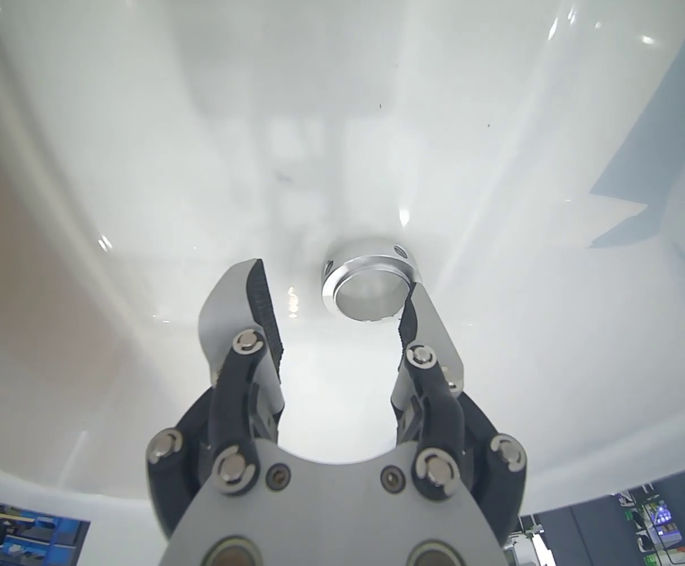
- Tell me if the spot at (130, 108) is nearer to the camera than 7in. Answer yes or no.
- yes
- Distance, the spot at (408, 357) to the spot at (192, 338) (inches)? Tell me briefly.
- 5.7in or so.
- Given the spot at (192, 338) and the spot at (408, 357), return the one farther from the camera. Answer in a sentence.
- The spot at (192, 338), it's more distant.
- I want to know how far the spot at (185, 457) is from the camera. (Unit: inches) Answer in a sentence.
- It's 2.5in away.
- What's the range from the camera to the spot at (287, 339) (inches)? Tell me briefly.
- About 7.1in from the camera.
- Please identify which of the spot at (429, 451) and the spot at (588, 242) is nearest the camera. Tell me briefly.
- Should be the spot at (429, 451).
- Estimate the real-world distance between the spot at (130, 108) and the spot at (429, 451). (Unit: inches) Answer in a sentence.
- I get 5.3in.
